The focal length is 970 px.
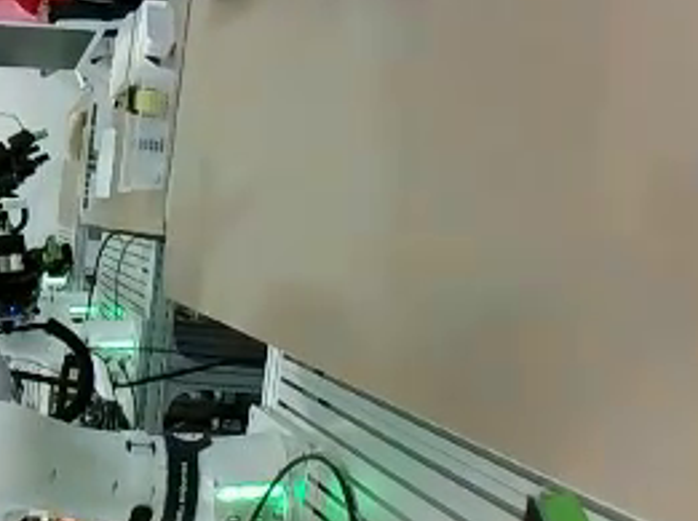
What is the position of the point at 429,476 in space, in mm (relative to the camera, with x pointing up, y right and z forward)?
(-183, 70, 807)

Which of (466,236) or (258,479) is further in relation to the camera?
(258,479)

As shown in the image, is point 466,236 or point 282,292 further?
point 282,292

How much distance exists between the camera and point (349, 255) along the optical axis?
66.2cm

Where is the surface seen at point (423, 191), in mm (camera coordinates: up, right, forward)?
(41, 45, 567)

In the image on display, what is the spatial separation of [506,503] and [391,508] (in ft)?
0.650

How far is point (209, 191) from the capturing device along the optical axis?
3.482ft

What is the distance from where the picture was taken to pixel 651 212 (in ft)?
1.216

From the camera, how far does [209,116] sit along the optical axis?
1.098 meters

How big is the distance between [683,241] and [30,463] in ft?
2.617

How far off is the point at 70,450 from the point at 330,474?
28.3 cm

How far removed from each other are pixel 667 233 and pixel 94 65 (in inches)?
118.05

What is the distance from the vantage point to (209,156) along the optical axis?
1.077 m

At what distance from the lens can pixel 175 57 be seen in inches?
86.21

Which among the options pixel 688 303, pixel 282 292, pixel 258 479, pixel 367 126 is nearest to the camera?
pixel 688 303

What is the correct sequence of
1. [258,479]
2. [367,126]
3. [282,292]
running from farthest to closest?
[258,479], [282,292], [367,126]

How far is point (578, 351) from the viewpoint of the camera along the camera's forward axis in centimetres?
40.6

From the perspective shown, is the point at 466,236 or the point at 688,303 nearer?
the point at 688,303

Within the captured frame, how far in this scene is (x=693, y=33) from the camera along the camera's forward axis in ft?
1.152

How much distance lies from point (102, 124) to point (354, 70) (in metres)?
2.489

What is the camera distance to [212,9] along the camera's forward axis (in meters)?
1.158

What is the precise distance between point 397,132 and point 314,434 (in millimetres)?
545

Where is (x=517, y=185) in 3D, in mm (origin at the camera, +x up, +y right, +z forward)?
(36, 83, 467)
